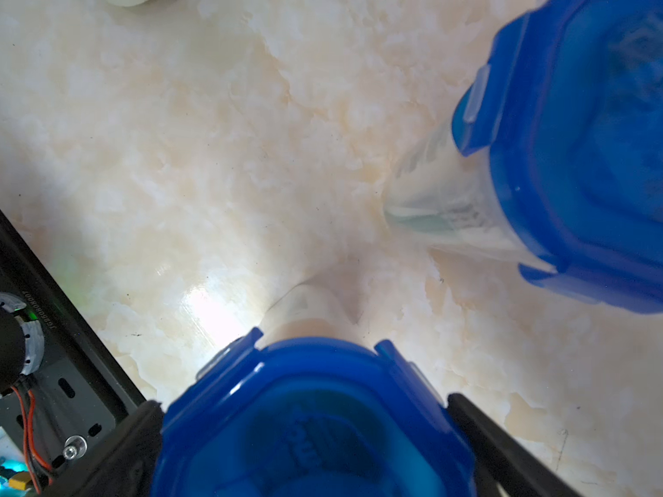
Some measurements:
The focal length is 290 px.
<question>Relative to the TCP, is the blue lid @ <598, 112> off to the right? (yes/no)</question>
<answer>Yes</answer>
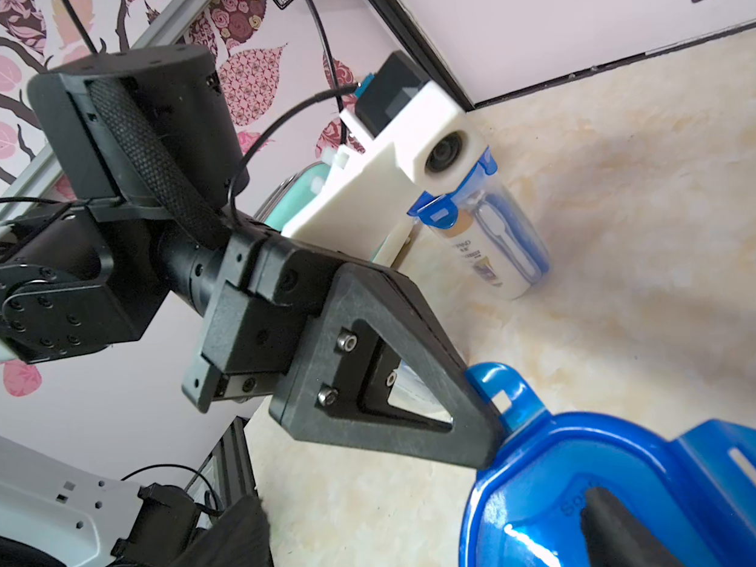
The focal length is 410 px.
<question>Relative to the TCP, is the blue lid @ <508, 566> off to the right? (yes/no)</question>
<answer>Yes</answer>
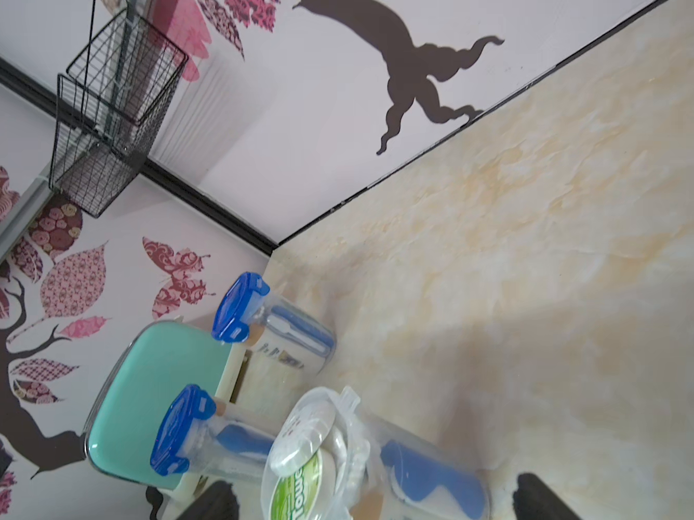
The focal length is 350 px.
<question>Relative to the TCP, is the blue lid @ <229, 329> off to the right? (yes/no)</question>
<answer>No</answer>
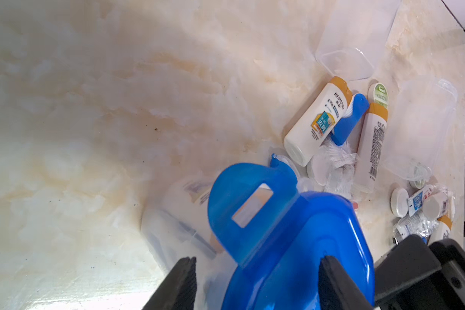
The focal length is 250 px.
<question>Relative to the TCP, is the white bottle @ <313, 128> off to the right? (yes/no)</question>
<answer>Yes</answer>
